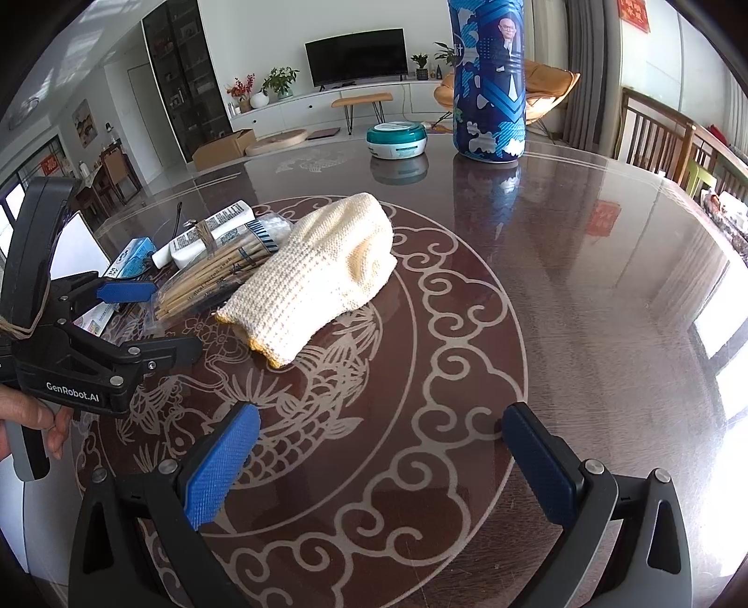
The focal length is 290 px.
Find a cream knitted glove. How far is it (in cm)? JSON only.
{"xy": [336, 260], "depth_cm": 14.2}
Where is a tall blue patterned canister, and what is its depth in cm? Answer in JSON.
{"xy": [499, 129], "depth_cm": 23.3}
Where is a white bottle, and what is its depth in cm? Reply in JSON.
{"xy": [185, 248], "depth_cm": 20.5}
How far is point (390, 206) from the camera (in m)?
0.228
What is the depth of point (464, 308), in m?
0.154
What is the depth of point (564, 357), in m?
0.127
